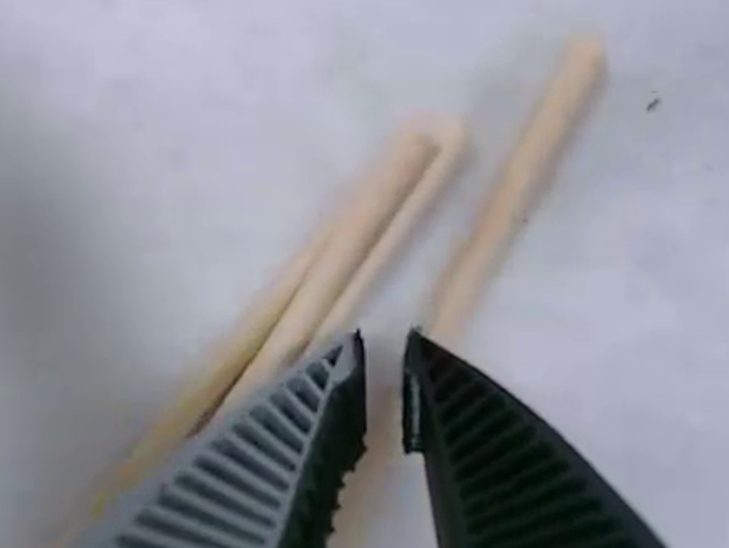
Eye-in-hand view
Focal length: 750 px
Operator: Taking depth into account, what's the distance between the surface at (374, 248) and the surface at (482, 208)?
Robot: 2 cm
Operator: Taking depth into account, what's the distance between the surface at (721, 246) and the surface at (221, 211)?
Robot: 8 cm
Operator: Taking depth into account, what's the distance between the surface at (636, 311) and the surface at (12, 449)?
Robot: 12 cm
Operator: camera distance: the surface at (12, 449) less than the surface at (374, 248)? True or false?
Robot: False
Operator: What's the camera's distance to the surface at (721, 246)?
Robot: 12 cm
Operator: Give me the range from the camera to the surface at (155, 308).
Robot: 14 cm
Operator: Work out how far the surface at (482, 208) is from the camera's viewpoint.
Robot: 12 cm
